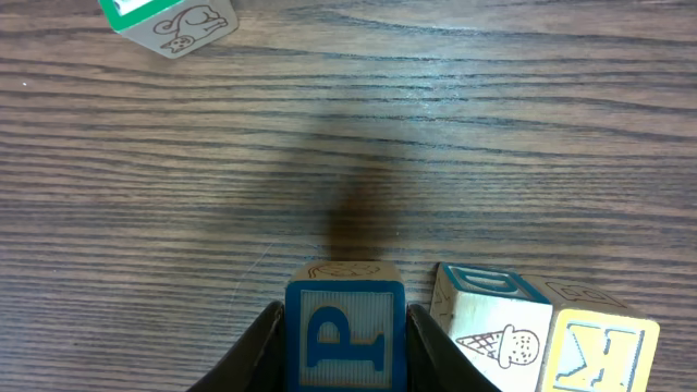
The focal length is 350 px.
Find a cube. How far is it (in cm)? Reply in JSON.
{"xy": [344, 295], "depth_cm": 8.5}
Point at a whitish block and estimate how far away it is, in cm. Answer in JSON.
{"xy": [490, 309], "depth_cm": 10.5}
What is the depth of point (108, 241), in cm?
14.3
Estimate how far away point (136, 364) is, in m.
0.148
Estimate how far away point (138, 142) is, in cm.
13.8
